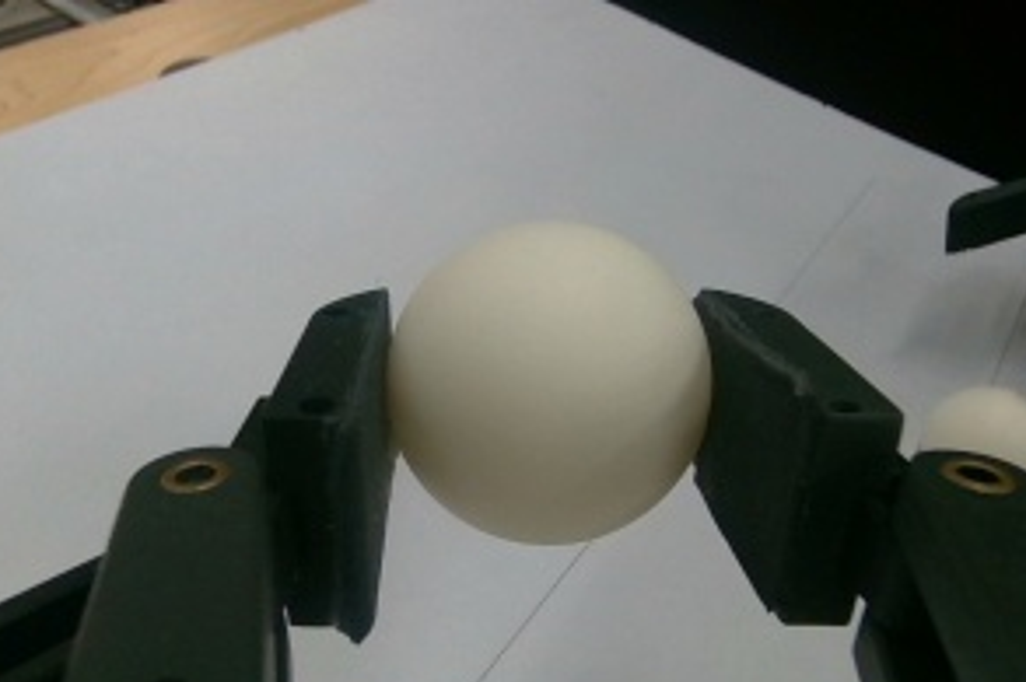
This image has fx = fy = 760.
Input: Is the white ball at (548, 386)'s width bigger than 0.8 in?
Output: yep
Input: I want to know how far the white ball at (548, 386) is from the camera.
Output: 9.7 cm.
